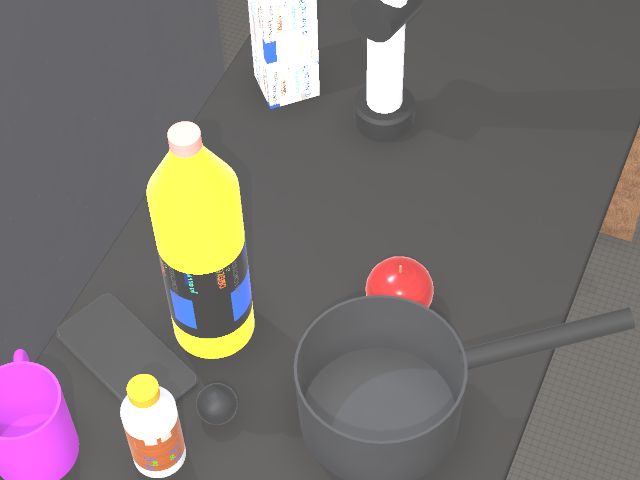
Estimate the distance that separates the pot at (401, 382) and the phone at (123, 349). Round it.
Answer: 1 ft
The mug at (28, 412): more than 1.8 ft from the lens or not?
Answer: Yes
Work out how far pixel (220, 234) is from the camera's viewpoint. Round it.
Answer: 4 ft
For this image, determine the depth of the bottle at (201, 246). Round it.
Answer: 4 ft
